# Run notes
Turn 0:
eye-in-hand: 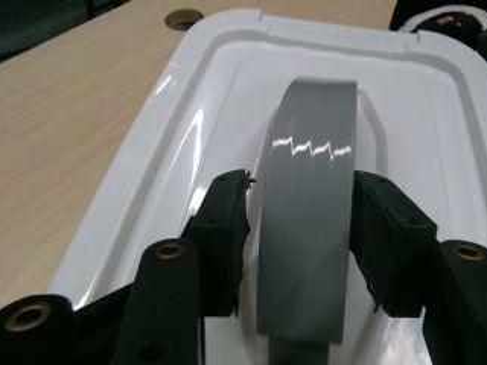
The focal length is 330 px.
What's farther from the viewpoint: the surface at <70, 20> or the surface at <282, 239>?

The surface at <70, 20>

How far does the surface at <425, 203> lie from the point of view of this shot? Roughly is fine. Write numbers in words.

Fourteen centimetres

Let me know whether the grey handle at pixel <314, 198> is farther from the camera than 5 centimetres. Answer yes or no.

Yes

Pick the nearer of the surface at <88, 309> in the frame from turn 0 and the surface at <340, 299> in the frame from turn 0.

The surface at <88, 309> in the frame from turn 0

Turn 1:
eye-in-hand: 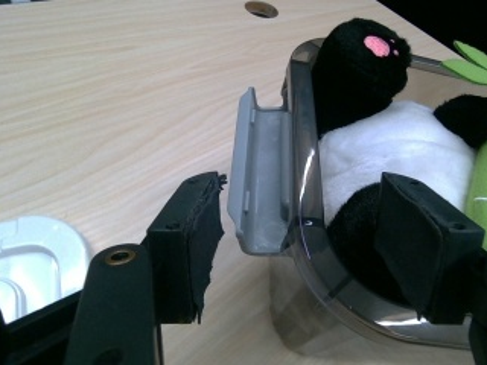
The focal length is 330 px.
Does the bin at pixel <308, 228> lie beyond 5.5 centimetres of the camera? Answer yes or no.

Yes

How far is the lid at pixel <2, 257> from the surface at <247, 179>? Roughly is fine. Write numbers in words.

Seventeen centimetres

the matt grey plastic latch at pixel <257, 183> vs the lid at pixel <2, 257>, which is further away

The lid

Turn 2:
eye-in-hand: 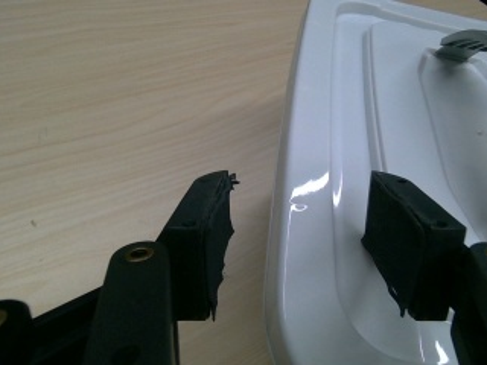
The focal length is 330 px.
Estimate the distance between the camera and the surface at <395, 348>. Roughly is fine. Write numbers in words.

Nine centimetres

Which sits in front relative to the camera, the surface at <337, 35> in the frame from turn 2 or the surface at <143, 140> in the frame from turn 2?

The surface at <337, 35> in the frame from turn 2

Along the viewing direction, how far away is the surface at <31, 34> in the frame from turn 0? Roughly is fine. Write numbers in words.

One hundred forty-nine centimetres

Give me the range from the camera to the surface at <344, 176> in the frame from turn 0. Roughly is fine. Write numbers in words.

Ten centimetres

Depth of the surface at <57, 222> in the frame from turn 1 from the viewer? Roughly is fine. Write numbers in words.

Twenty-two centimetres

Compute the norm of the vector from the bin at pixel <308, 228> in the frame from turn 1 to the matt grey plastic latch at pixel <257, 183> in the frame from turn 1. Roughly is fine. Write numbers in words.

Four centimetres

